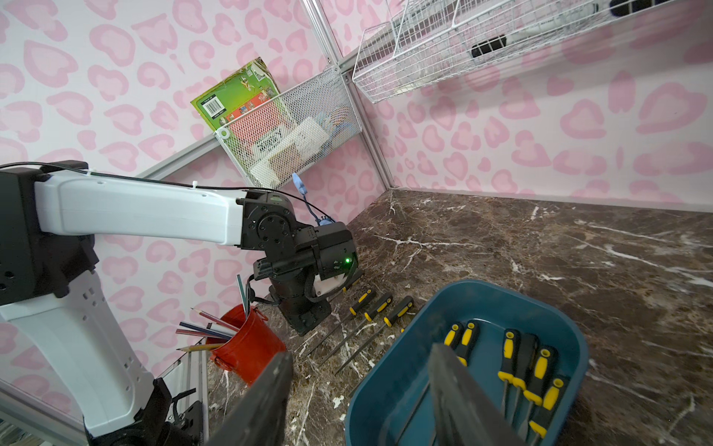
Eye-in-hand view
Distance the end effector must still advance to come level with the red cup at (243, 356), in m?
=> 0.230 metres.
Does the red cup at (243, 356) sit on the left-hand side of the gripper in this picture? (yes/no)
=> Yes.
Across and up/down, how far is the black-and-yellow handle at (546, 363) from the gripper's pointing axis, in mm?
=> Right: 205 millimetres / down: 162 millimetres.
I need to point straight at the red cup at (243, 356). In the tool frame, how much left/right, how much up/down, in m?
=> Left: 0.200 metres / down: 0.302 metres.
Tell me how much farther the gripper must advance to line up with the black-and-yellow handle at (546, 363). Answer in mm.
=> 121 millimetres.
